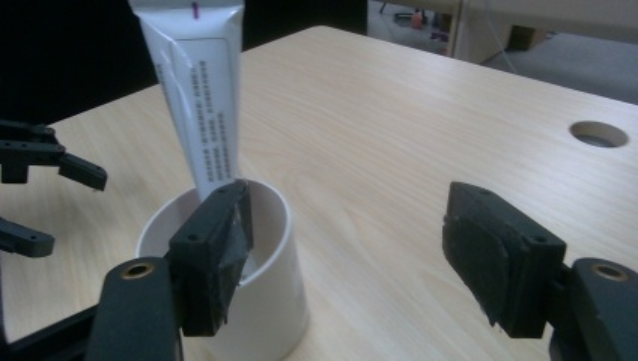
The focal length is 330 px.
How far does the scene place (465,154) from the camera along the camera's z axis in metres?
0.333

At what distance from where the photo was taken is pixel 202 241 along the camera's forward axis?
0.067m

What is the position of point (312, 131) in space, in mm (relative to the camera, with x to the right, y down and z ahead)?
(-7, -58, 393)

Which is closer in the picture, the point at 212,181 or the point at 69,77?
the point at 212,181

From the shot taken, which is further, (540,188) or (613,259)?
(540,188)

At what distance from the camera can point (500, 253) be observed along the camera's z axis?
0.236ft

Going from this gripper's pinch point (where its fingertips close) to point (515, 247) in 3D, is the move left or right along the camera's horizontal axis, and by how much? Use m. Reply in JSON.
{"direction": "right", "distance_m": 0.032}

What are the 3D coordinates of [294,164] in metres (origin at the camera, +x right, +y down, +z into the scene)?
(-0.026, -0.016, 0.349)

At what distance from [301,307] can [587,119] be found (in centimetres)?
37.4

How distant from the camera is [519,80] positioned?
0.436 meters

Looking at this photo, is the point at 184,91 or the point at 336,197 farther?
the point at 336,197

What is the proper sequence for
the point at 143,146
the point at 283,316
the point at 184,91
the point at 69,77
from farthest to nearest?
the point at 69,77
the point at 143,146
the point at 283,316
the point at 184,91

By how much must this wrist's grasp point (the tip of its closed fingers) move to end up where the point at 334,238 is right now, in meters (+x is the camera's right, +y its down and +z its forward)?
(0.005, 0.042, 0.159)

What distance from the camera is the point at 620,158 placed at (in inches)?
12.07

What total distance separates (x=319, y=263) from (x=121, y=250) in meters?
0.178

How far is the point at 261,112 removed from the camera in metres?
0.439

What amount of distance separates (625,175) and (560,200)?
0.074 metres

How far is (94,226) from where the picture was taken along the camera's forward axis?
312 mm

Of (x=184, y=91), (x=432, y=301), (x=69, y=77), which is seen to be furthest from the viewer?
(x=69, y=77)

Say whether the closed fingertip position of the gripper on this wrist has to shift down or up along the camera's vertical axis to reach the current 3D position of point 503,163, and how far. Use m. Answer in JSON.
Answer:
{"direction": "up", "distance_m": 0.023}

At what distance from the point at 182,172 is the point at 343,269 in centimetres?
21.6

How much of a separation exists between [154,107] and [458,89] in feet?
1.413

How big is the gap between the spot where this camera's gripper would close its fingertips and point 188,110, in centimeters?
8.2

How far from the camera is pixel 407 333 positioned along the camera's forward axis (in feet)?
0.685

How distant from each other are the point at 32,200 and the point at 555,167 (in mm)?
534

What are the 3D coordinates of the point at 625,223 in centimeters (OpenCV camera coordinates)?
(23.9, 3.4, 25.3)

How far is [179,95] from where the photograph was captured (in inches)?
5.66
